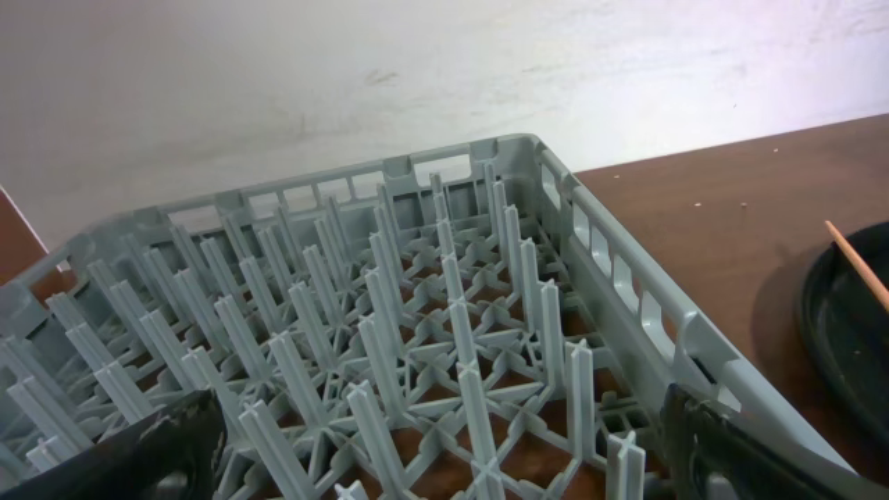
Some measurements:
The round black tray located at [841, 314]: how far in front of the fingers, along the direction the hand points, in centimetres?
18.8 cm
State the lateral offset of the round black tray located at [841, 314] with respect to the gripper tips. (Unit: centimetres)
right: 27.4 cm
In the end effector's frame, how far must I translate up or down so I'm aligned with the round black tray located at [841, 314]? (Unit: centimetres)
down: 10.3 cm
